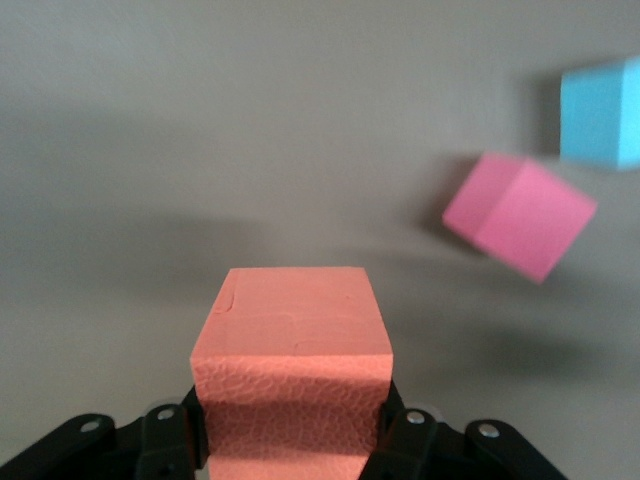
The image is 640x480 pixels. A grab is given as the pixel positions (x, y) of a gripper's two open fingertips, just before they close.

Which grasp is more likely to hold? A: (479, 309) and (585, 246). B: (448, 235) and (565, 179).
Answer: B

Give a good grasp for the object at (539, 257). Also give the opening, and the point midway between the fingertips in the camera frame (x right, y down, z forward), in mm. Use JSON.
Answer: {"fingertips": [[463, 252], [554, 169]], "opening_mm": 84, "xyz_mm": [131, -23, 275]}

